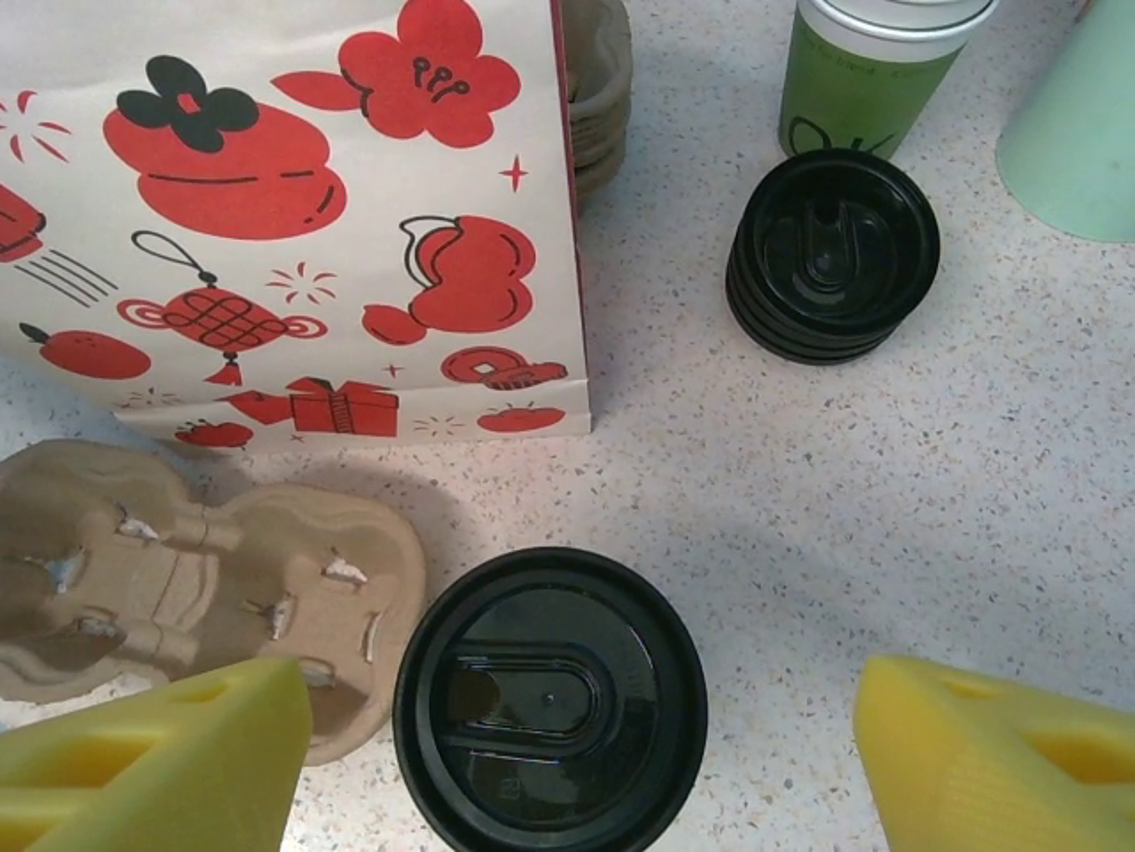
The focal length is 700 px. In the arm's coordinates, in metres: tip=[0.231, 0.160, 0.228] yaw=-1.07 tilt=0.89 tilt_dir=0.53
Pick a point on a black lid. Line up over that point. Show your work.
Black lid: at (550, 702)
Spot straight below the gripper: (595, 722)
Error right in the picture ≈ -0.012 m
Error up in the picture ≈ 0.005 m
Picture right, in the arm's axes = (cos(yaw), sin(yaw)) = (cos(-1.07), sin(-1.07)) = (0.480, -0.877)
Picture up, in the arm's axes = (-sin(yaw), cos(yaw)) = (0.877, 0.480)
Move = error right × picture right + error up × picture up = -0.012 × (0.480, -0.877) + 0.005 × (0.877, 0.480) = (-0.001, 0.013) m
Goal = tip + move = (0.231, 0.160) + (-0.001, 0.013) = (0.230, 0.173) m
Distance to move = √((-0.001)² + 0.013²) = 0.013 m
Lined up to begin with (within 0.02 m)? 0.013 < 0.02, so yes
